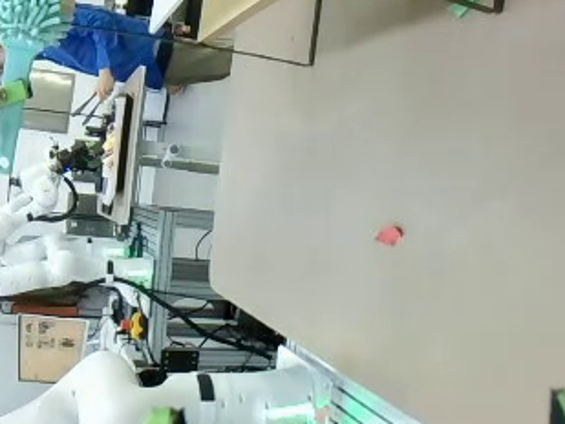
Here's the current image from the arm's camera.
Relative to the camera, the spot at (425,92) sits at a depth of 24.2 in.
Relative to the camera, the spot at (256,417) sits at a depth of 41.2 in.
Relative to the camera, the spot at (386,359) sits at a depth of 25.0 in.
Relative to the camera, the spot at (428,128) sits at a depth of 23.8 in.
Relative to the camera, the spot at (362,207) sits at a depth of 28.1 in.
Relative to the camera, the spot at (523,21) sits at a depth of 19.1 in.
